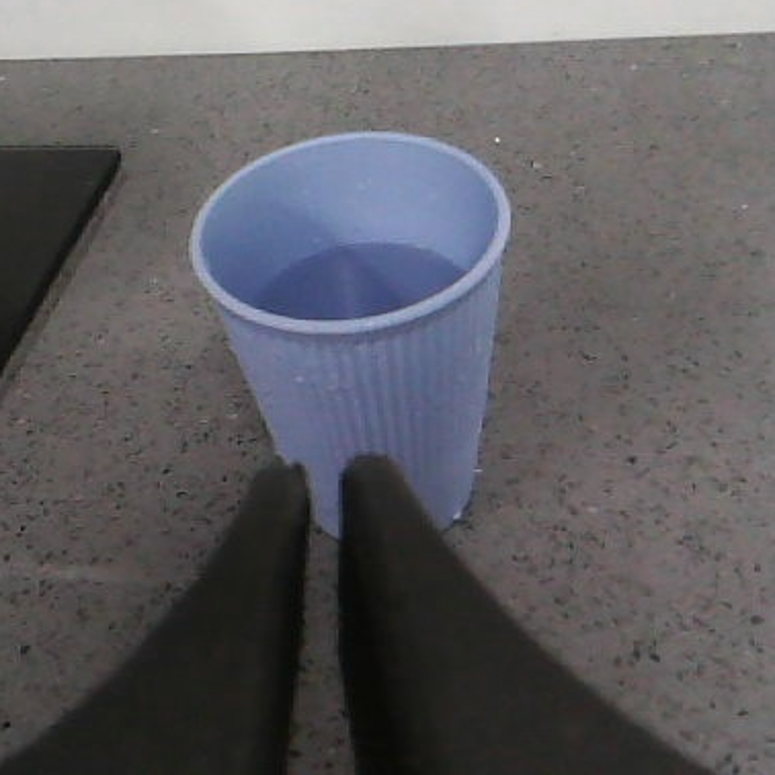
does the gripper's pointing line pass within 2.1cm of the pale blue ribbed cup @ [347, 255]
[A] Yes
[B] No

[B] No

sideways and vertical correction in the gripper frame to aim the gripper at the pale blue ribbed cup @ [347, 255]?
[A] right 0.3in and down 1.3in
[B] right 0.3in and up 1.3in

[A] right 0.3in and down 1.3in

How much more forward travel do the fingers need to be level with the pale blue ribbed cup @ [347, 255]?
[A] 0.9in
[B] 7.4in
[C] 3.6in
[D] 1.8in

[B] 7.4in

